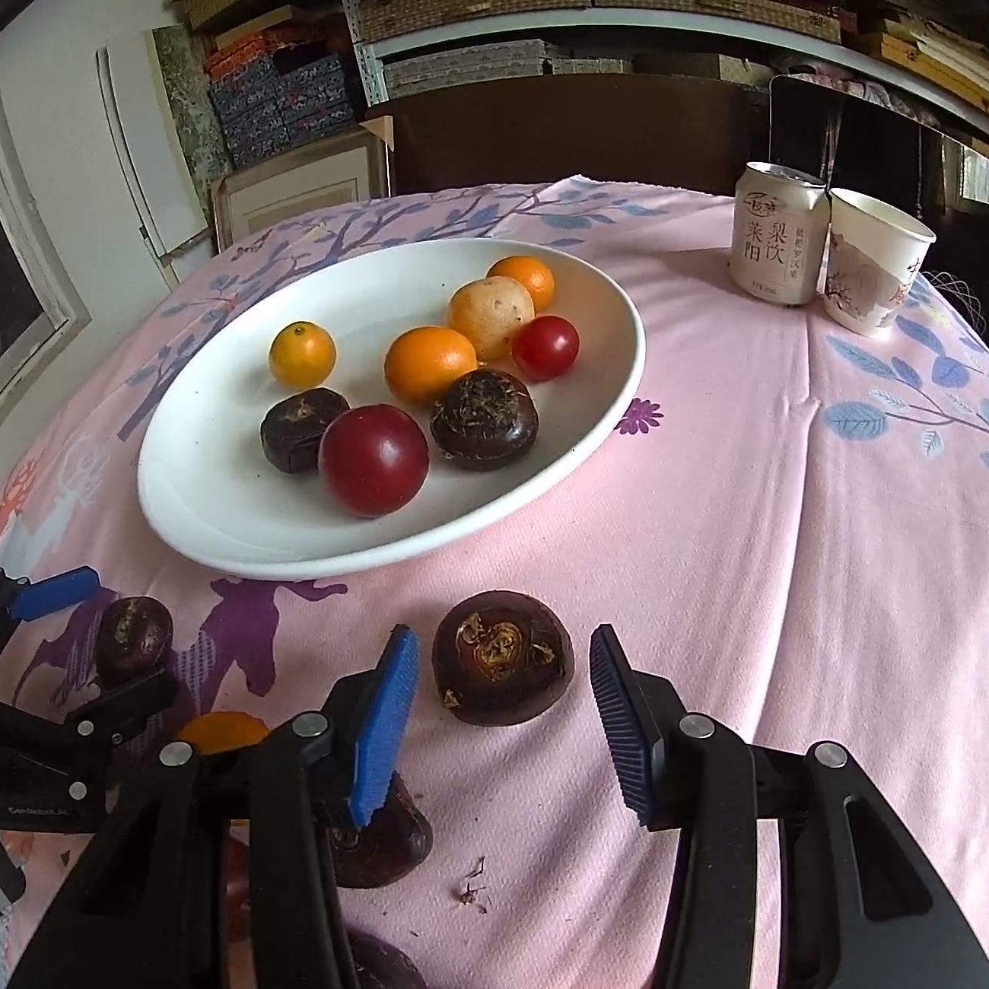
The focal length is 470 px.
Suppose the frame gets spun around a half turn. Would the chestnut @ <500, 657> then be to the right or left of the paper cup?
=> right
Moving straight at a fixed speed, which of the chestnut or the paper cup would take the camera more seconds to touch?
=> the paper cup
Would the chestnut need a longer hook than the small cherry tomato @ <547, 345> to pull it in to the camera?
=> no
Using screen coordinates where y increases downward, is the dy needed to move a cursor from the chestnut to the orange @ <424, 358> positive or negative?
=> negative
In the camera image, which way should you move to go from the orange @ <424, 358> toward the paper cup, left or right?
=> right
Measuring in pixels up from the bottom edge of the photo, is the chestnut at a greater height than the small cherry tomato @ <547, 345>?
=> no
